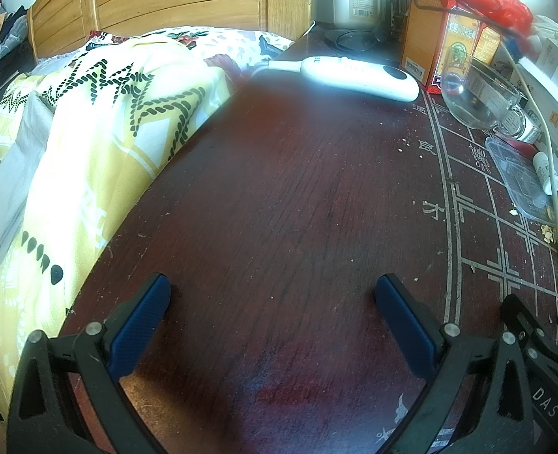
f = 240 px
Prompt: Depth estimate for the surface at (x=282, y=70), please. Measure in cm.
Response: 26.1 cm, roughly.

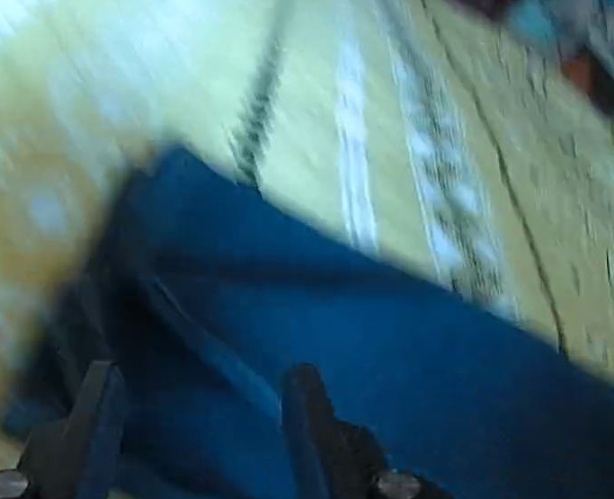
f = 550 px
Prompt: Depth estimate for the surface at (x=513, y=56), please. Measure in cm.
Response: 128.5 cm, roughly.

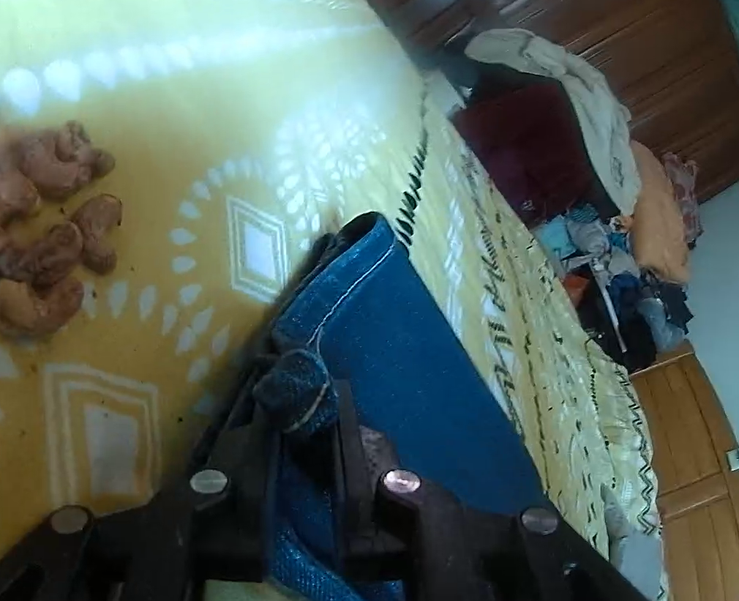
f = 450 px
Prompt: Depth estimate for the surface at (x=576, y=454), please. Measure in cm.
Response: 74.0 cm, roughly.

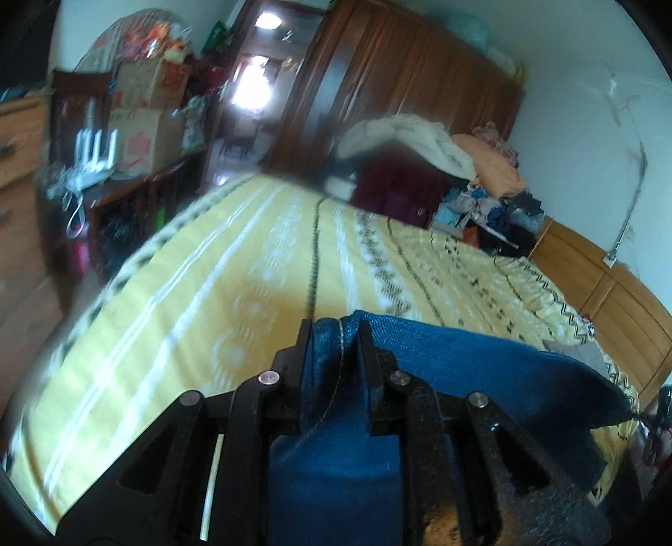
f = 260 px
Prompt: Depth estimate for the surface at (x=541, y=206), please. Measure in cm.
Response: 146.7 cm, roughly.

